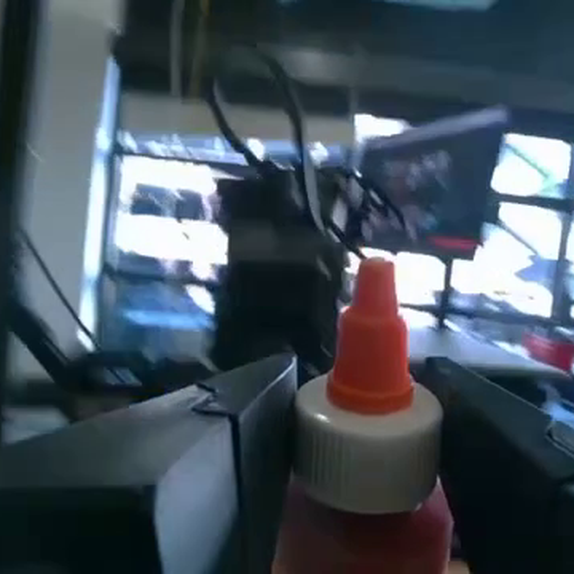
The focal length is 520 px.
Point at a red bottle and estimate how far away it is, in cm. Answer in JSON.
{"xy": [365, 515], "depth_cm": 9.5}
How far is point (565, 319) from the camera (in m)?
3.216
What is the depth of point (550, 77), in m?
3.272
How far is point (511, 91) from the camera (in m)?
3.294
